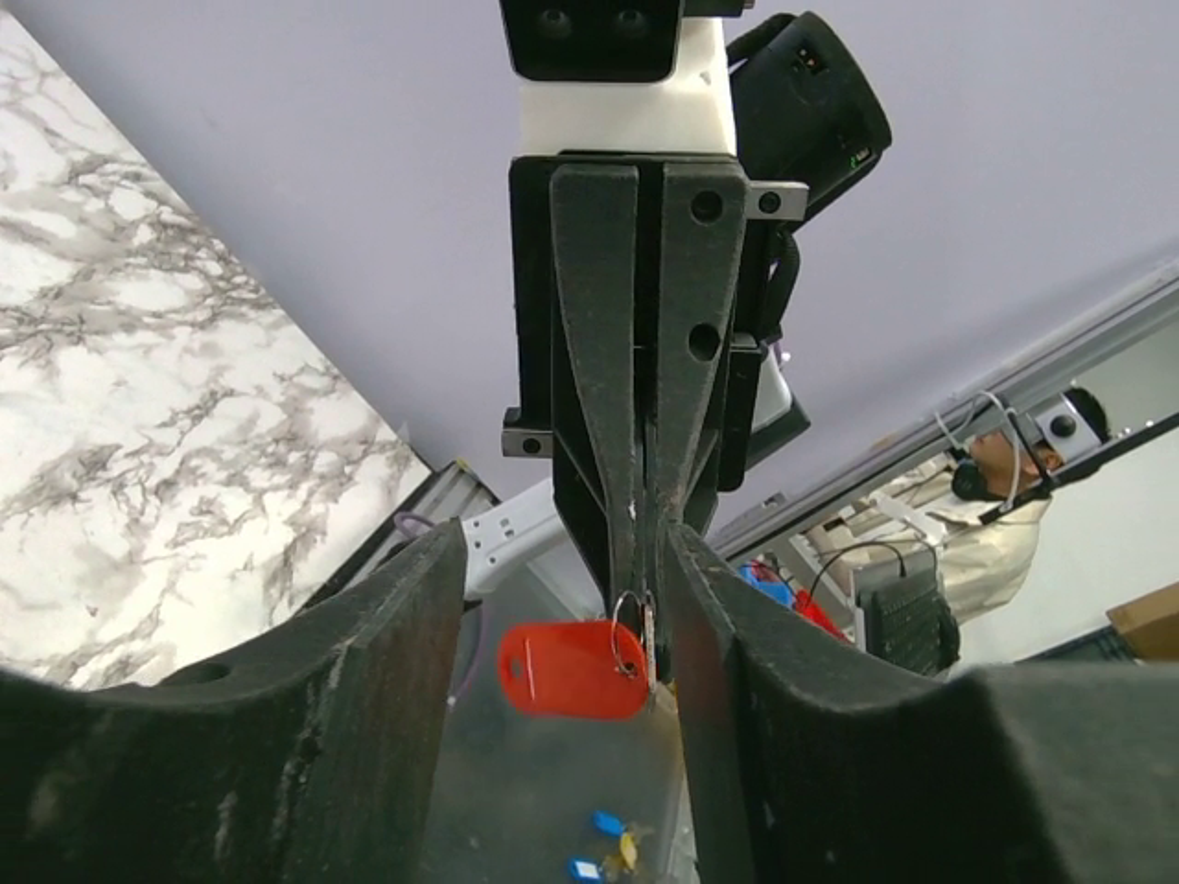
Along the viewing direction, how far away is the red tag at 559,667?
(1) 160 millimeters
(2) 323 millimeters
1
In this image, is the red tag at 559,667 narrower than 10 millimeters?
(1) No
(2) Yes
1
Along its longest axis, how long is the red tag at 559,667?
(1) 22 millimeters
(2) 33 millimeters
2
